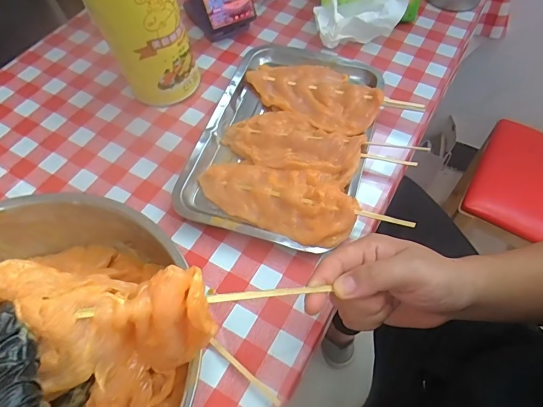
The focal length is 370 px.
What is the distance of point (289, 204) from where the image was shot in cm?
41.0

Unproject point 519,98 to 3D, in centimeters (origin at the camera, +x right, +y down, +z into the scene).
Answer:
(58.3, -24.7, 82.5)

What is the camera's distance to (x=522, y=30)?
687 millimetres

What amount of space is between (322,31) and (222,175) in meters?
0.260

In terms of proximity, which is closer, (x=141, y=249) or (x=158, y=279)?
(x=158, y=279)

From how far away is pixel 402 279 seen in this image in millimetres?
273

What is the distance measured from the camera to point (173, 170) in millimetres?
480

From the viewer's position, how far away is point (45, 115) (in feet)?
1.772

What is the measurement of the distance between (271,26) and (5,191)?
423 mm

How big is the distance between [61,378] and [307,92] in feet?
1.324

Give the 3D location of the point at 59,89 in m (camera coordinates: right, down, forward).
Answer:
(-0.302, -0.164, 0.567)

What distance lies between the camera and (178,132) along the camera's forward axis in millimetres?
511

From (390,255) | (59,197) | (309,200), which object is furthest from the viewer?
(309,200)

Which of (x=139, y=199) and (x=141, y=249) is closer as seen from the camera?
(x=141, y=249)

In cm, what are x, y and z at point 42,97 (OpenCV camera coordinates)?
(-32.2, -15.0, 56.1)

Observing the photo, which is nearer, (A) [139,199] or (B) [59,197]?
(B) [59,197]

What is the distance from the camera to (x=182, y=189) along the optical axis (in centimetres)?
43.8

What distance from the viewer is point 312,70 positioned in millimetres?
508

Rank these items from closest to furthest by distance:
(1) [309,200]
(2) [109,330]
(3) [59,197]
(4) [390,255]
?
(2) [109,330] → (4) [390,255] → (3) [59,197] → (1) [309,200]

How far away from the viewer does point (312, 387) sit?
2.830ft

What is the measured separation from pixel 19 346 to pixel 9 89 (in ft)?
1.704

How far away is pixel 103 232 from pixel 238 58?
0.327m

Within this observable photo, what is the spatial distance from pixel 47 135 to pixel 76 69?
5.16 inches
